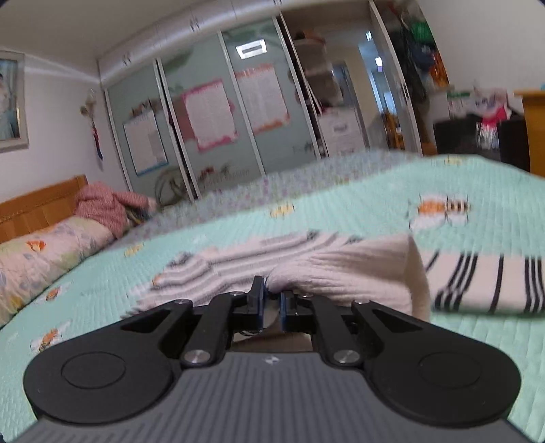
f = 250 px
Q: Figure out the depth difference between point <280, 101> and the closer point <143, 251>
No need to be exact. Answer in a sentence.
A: It's 5 ft deeper.
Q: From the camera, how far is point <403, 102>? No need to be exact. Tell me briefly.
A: About 7 ft from the camera.
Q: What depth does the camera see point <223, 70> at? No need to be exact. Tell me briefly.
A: Depth: 7 ft.
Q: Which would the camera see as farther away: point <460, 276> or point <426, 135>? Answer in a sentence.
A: My answer is point <426, 135>.
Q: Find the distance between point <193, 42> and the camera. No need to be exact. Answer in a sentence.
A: I'd estimate 6 ft.
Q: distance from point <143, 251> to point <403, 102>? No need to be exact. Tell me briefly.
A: Somewhere around 8 ft.
